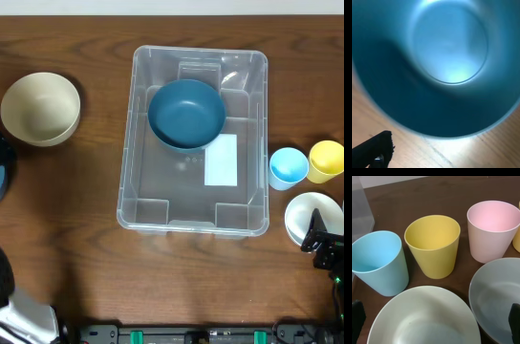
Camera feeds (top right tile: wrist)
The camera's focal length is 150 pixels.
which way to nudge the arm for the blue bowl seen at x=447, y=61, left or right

Left

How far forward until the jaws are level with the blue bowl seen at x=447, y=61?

About 0.11 m

